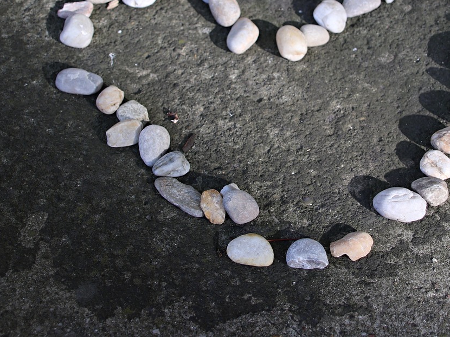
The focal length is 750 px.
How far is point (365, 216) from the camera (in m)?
0.538
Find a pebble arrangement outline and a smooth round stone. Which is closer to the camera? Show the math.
Pebble arrangement outline: at (288, 50), depth ≈ 60.2 cm
Smooth round stone: at (399, 205), depth ≈ 52.9 cm
Comparison: 52.9 < 60.2
Closer: smooth round stone
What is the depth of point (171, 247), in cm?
51.4
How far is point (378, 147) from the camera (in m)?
0.569
